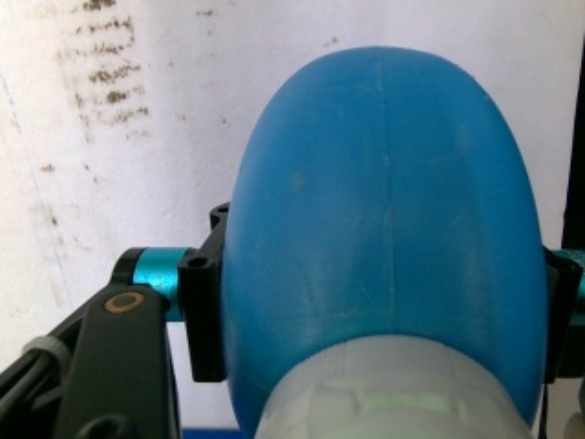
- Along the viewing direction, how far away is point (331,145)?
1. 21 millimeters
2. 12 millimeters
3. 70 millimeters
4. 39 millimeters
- 3. 70 millimeters
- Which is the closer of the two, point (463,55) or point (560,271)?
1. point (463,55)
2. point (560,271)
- 2. point (560,271)
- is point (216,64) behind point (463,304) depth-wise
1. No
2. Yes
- 2. Yes
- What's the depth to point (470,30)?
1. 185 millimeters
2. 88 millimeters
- 1. 185 millimeters
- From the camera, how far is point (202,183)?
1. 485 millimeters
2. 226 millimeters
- 2. 226 millimeters
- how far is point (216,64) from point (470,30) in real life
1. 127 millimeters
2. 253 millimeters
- 1. 127 millimeters
